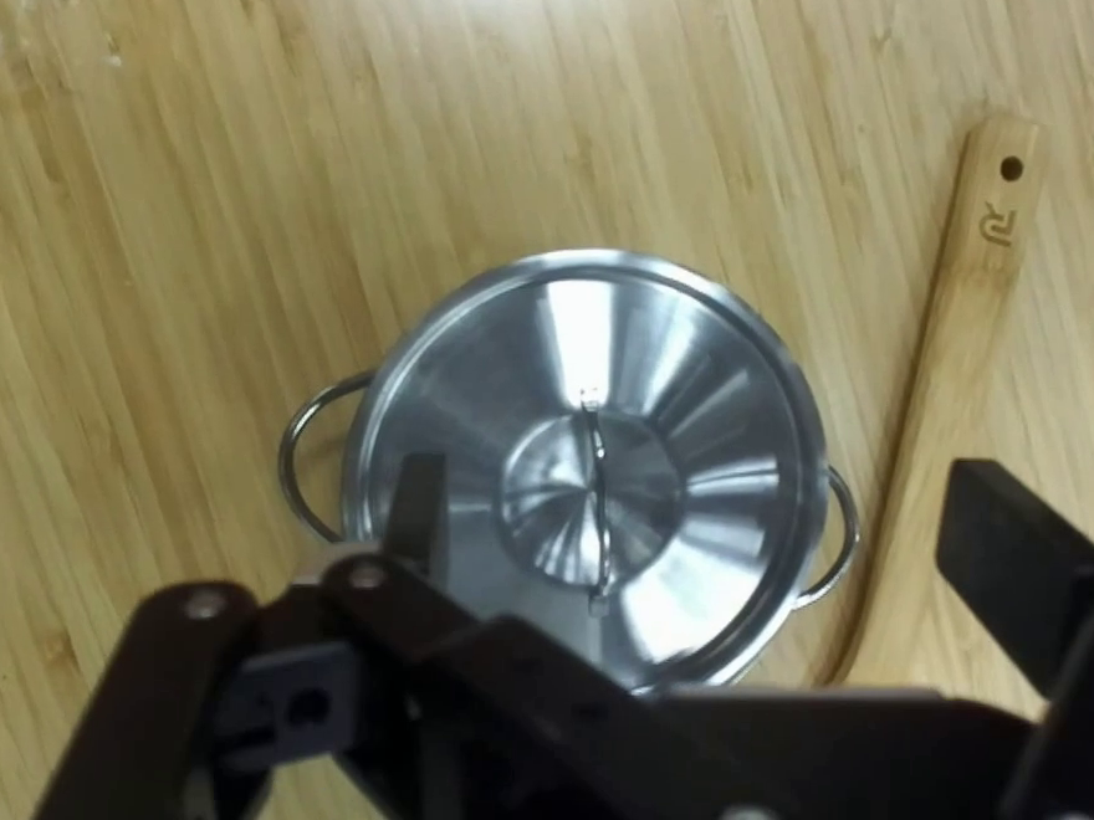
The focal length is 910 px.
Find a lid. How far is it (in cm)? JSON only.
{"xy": [601, 389], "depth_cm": 21.1}
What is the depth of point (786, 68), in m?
0.277
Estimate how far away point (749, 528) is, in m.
0.218
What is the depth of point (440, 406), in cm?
20.8
